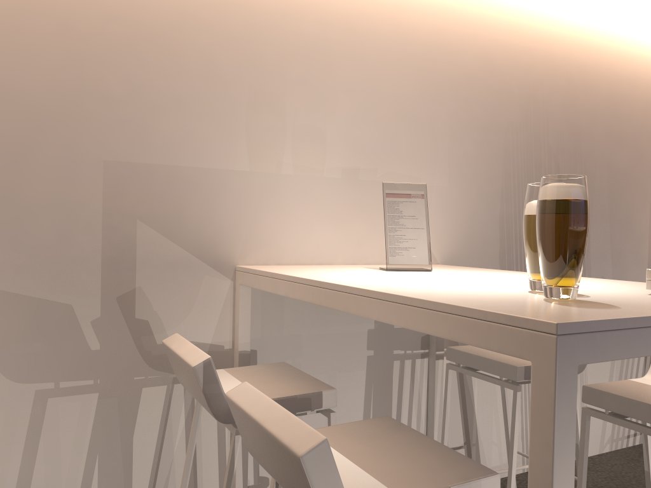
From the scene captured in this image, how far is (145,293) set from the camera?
2025mm

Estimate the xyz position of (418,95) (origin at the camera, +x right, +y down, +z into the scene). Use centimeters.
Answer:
(42, -68, 257)

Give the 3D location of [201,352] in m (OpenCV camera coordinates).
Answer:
(-0.35, 0.31, 1.59)

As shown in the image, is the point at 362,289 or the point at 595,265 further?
the point at 595,265

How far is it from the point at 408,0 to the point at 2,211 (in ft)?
6.12

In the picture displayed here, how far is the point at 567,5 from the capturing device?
3008mm

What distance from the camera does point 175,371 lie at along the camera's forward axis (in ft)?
5.99

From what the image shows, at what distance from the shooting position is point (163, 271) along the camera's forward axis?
80.9 inches

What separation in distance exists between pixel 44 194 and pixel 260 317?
89cm

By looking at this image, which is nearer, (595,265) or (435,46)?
(435,46)

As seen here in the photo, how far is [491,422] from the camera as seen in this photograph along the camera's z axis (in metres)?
2.82

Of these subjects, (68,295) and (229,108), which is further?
(229,108)

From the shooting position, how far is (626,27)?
3.24m

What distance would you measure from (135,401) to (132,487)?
0.31 meters

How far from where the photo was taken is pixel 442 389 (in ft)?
8.56

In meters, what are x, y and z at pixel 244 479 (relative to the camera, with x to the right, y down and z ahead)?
(-0.31, 0.91, 2.17)

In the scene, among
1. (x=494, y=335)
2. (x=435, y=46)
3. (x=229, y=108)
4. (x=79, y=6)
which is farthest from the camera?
(x=435, y=46)

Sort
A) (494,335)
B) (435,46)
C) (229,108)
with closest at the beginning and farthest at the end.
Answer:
(494,335)
(229,108)
(435,46)

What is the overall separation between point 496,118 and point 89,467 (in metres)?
2.33

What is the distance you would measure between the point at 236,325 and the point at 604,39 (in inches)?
102

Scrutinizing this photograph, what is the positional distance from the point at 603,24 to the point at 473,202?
1381mm

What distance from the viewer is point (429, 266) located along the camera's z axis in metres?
2.07

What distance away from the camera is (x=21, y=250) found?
1840 mm
